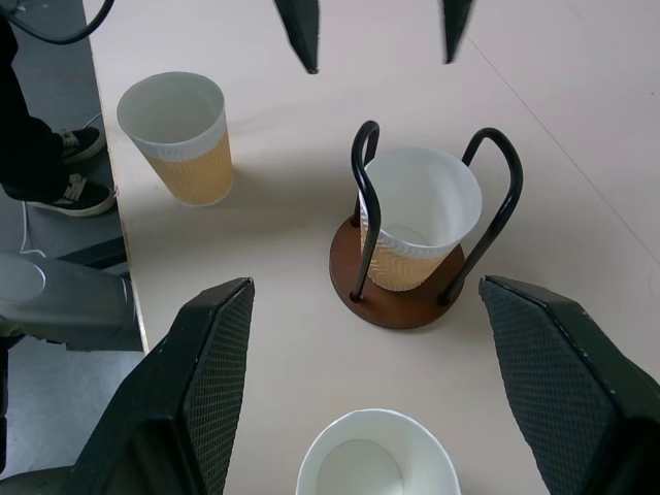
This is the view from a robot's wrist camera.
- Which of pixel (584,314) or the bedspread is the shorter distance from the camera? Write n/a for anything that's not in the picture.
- n/a
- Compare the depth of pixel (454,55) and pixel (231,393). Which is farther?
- pixel (454,55)
